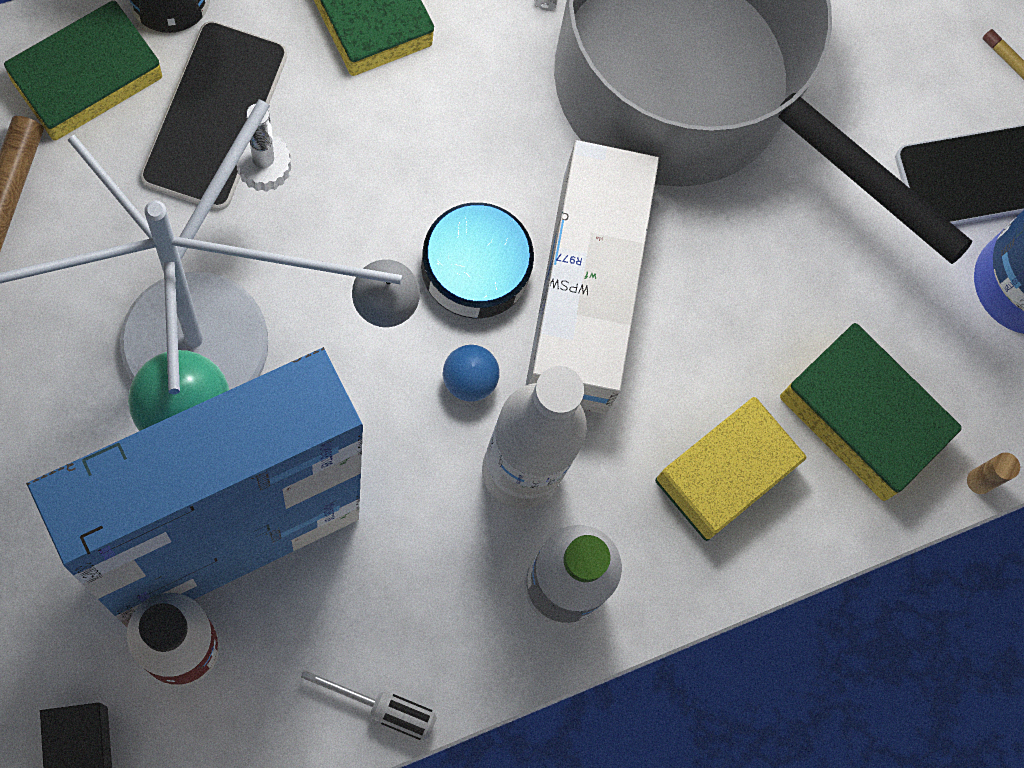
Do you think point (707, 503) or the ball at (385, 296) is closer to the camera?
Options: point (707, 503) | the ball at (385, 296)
the ball at (385, 296)

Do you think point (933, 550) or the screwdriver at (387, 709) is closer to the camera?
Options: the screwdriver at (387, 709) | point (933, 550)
the screwdriver at (387, 709)

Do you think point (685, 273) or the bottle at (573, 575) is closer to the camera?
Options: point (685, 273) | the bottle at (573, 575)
the bottle at (573, 575)

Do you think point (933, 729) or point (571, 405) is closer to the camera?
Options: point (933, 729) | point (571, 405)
point (571, 405)

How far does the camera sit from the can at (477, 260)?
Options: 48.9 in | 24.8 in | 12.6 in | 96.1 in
48.9 in

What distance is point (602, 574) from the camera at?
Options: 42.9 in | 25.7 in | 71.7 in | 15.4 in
42.9 in

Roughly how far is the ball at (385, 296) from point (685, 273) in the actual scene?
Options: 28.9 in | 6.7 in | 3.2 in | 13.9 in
13.9 in

